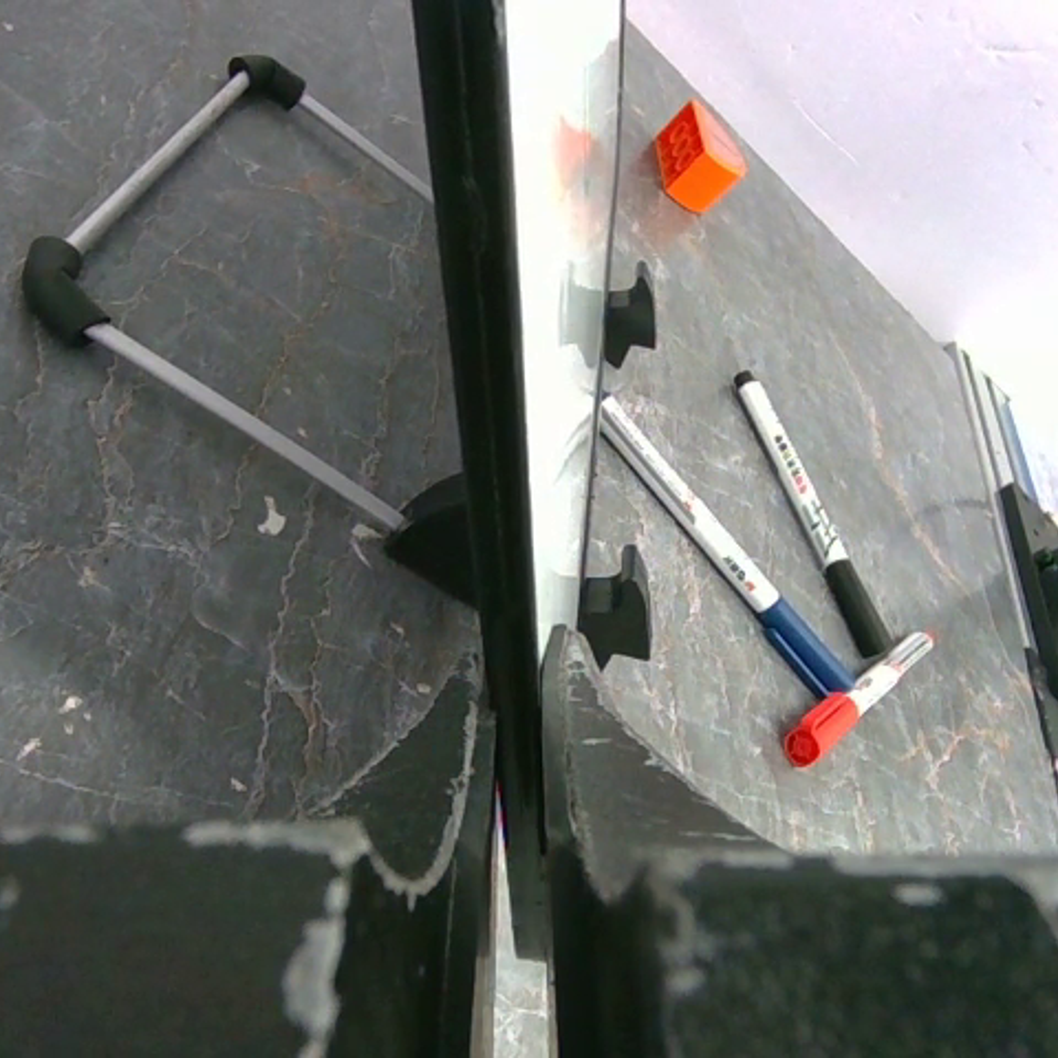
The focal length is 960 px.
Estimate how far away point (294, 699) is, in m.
0.197
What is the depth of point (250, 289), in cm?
25.5
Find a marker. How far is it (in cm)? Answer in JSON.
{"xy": [867, 627], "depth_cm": 38.0}
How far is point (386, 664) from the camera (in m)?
0.218
